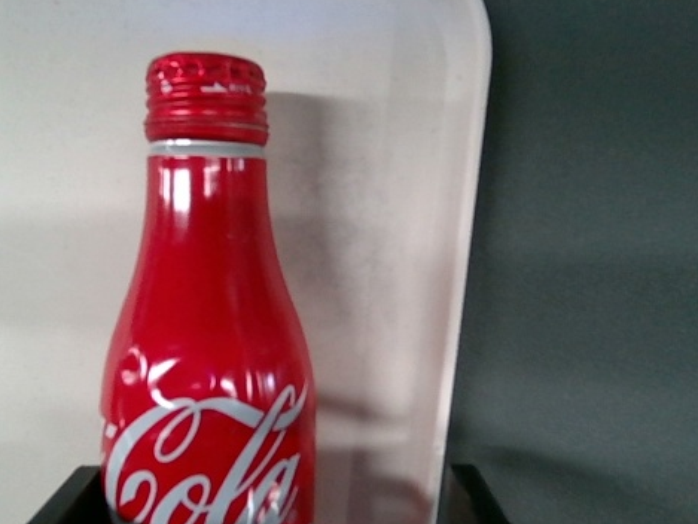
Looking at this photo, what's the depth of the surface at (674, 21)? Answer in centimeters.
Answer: It's roughly 16.0 cm from the lens.
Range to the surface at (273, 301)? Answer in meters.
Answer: Roughly 0.130 m.
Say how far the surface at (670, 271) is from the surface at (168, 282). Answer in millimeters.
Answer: Straight line: 135 mm.
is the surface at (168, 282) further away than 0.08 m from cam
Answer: Yep
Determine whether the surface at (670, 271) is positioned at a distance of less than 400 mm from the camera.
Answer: Yep
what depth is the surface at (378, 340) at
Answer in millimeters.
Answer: The camera is 170 mm from the surface at (378, 340).
